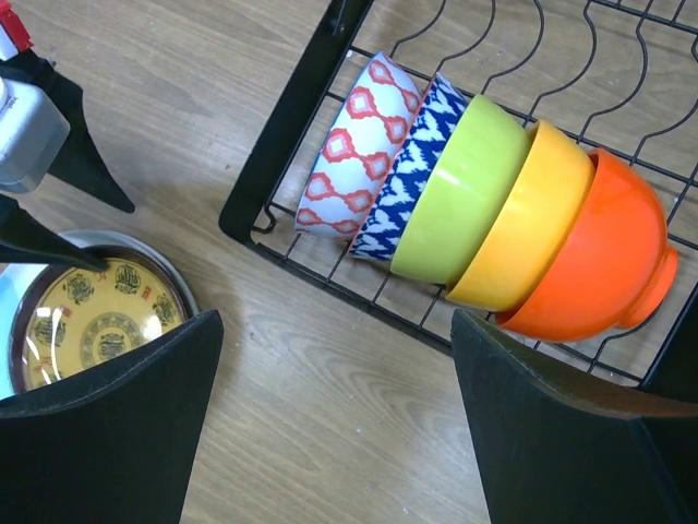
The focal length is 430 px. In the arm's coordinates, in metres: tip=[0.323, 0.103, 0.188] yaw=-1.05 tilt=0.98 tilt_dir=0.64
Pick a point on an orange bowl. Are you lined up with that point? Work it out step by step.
Orange bowl: at (612, 273)
Going straight down, the gripper lands at: (385, 313)
Error right in the image ≈ 0.116 m
Error up in the image ≈ 0.019 m
Image right, in the arm's axes = (cos(yaw), sin(yaw)) = (cos(-1.05), sin(-1.05)) = (0.498, -0.867)
Image up, in the arm's axes = (-sin(yaw), cos(yaw)) = (0.867, 0.498)
Move = error right * image right + error up * image up = 0.116 * (0.498, -0.867) + 0.019 * (0.867, 0.498) = (0.074, -0.091) m
New position = tip + move = (0.323, 0.103) + (0.074, -0.091) = (0.397, 0.012) m
Distance to move = sqrt(0.074^2 + (-0.091)^2) = 0.117 m
Lined up (within 0.02 m)? 0.117 >= 0.02, so no
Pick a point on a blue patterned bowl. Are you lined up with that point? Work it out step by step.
Blue patterned bowl: at (442, 109)
Going straight down, the gripper lands at: (385, 313)
Error right in the image ≈ 0.041 m
Error up in the image ≈ 0.099 m
Image right, in the arm's axes = (cos(yaw), sin(yaw)) = (cos(-1.05), sin(-1.05)) = (0.498, -0.867)
Image up, in the arm's axes = (-sin(yaw), cos(yaw)) = (0.867, 0.498)
Move = error right * image right + error up * image up = 0.041 * (0.498, -0.867) + 0.099 * (0.867, 0.498) = (0.106, 0.014) m
New position = tip + move = (0.323, 0.103) + (0.106, 0.014) = (0.429, 0.117) m
Distance to move = sqrt(0.106^2 + 0.014^2) = 0.107 m
Lined up (within 0.02 m)? 0.107 >= 0.02, so no
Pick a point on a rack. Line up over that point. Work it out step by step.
Rack: at (630, 32)
Going straight down, the gripper lands at: (385, 313)
Error right in the image ≈ 0.176 m
Error up in the image ≈ 0.195 m
Image right, in the arm's axes = (cos(yaw), sin(yaw)) = (cos(-1.05), sin(-1.05)) = (0.498, -0.867)
Image up, in the arm's axes = (-sin(yaw), cos(yaw)) = (0.867, 0.498)
Move = error right * image right + error up * image up = 0.176 * (0.498, -0.867) + 0.195 * (0.867, 0.498) = (0.257, -0.055) m
New position = tip + move = (0.323, 0.103) + (0.257, -0.055) = (0.580, 0.048) m
Distance to move = sqrt(0.257^2 + (-0.055)^2) = 0.263 m
Lined up before moving (within 0.02 m)? 0.263 >= 0.02, so no
